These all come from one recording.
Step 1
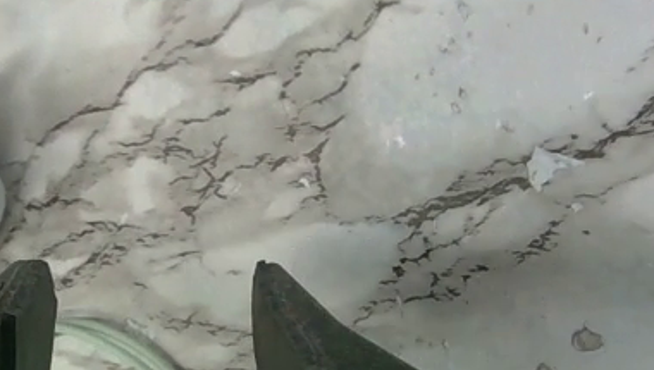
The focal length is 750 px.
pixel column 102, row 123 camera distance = 0.22 m
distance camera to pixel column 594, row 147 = 0.17 m
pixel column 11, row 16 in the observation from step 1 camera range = 0.24 m
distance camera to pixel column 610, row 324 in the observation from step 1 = 0.17 m
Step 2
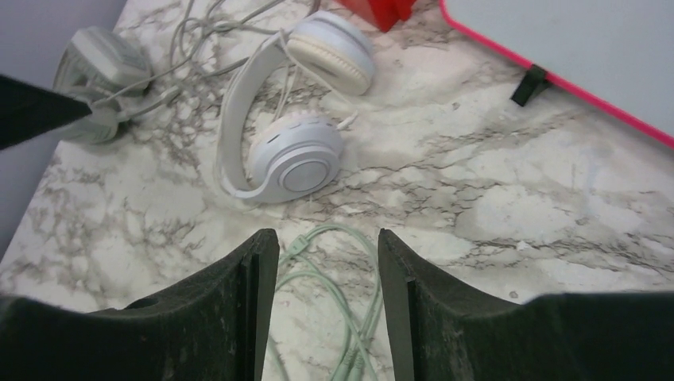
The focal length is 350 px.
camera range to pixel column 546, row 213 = 0.26 m
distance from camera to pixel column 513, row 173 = 0.28 m
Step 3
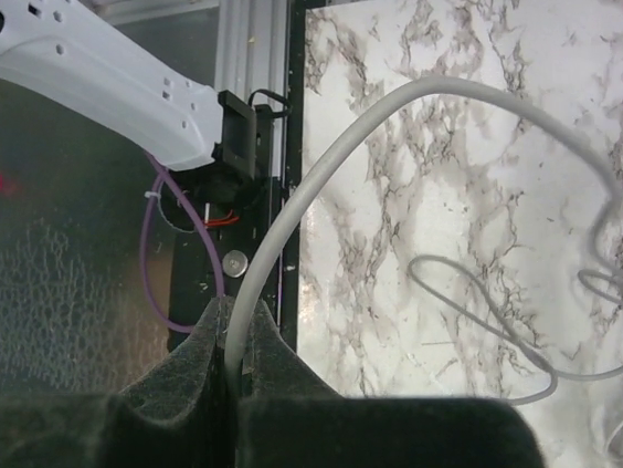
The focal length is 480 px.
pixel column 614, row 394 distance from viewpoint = 0.43 m
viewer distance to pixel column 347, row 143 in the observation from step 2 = 0.35 m
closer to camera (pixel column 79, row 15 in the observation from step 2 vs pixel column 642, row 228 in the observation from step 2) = Pixel column 642, row 228 in the observation from step 2
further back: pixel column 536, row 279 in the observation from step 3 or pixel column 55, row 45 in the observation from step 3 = Pixel column 536, row 279 in the observation from step 3
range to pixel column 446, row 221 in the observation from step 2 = 0.29 m
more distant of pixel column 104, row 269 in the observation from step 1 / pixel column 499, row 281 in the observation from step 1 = Pixel column 104, row 269 in the observation from step 1
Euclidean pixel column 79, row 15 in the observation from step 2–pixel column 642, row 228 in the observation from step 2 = 0.87 m
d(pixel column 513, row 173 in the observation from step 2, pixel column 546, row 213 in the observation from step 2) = 0.04 m
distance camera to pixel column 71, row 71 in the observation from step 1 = 0.23 m
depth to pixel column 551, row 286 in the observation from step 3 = 0.46 m
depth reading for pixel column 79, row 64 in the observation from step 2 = 0.47 m
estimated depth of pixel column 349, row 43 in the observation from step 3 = 0.57 m
